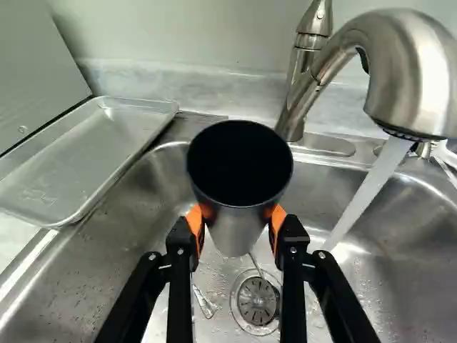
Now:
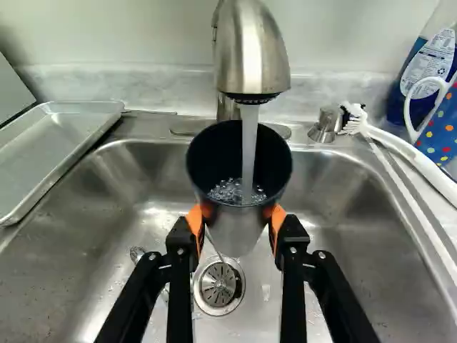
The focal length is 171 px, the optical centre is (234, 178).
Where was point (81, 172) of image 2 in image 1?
[136, 170]
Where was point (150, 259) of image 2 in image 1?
on the gripper
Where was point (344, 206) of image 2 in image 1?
[407, 235]
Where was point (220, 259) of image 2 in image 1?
[258, 274]
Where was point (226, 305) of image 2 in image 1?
[266, 324]
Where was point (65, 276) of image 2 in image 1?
[112, 274]
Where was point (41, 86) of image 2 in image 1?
[97, 79]
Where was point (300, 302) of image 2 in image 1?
on the gripper
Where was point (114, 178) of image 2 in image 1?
[163, 178]
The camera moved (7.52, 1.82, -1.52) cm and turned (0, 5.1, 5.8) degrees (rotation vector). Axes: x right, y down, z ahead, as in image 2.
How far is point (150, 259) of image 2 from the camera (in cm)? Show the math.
In image 1: it moves with the camera, so can't triangulate
Estimated depth ≈ 11.9 cm
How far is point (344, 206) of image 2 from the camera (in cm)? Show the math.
In image 1: (407, 235)
Lens distortion: too large to triangulate
Estimated depth ≈ 36.1 cm
